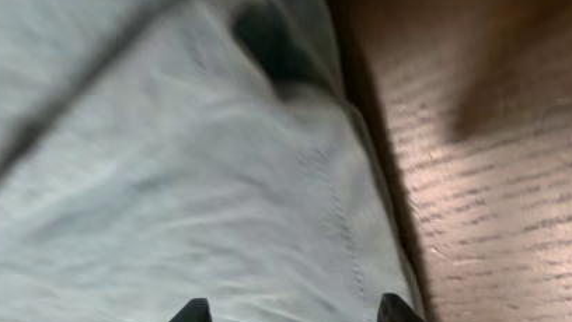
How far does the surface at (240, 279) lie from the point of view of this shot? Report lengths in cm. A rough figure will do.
about 18 cm

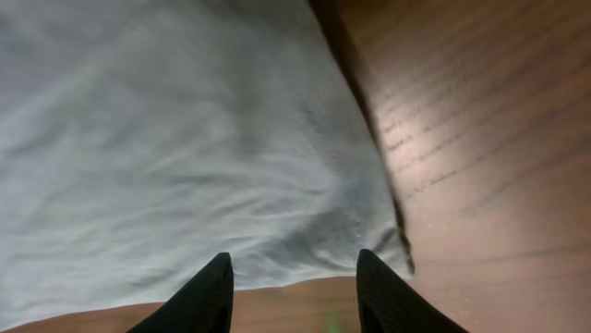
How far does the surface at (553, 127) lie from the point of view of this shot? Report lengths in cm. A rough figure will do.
about 9 cm

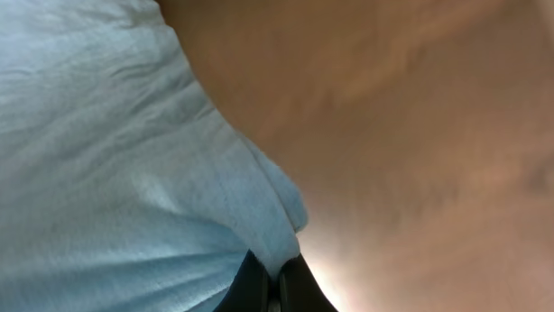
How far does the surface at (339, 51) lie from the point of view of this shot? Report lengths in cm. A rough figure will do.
about 34 cm

